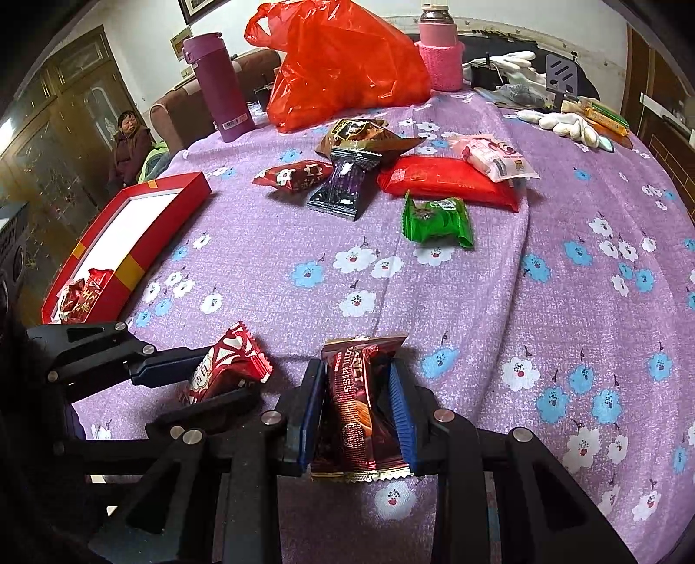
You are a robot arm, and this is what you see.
Estimate the distance from the camera to the red box seen at (143,217). Use inches.
10.7
Can you tell me which is farther away, the spot at (245,501) or the dark red chocolate packet seen at (360,408)?
dark red chocolate packet seen at (360,408)
how far away is the spot at (392,112) from the camera in this shot
Use inches.
11.9
Tell me: the spot at (380,389) or the spot at (527,115), which is nearer the camera?
spot at (380,389)
Of the two, the spot at (256,401) and the spot at (402,136), which is closest to the camera?
spot at (256,401)
